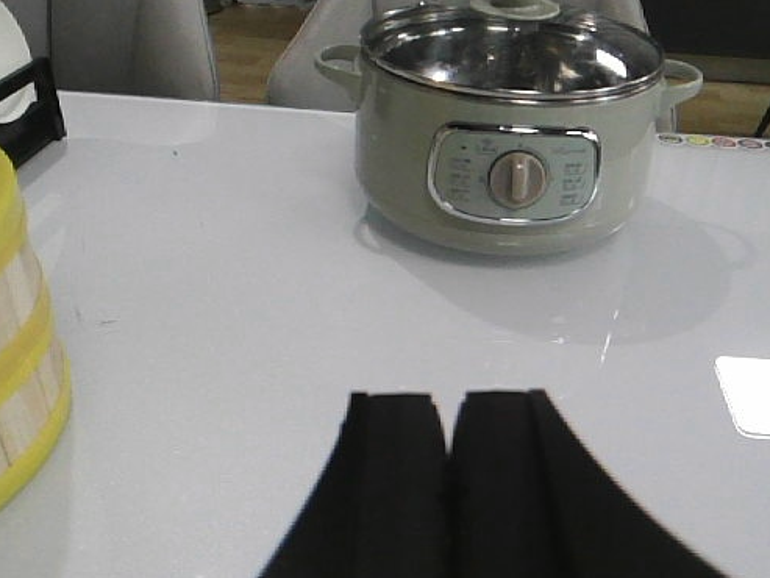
the grey-green electric pot at pixel (509, 110) measured width: 247 mm
the grey-green electric pot at pixel (509, 110) depth from viewpoint: 507 mm
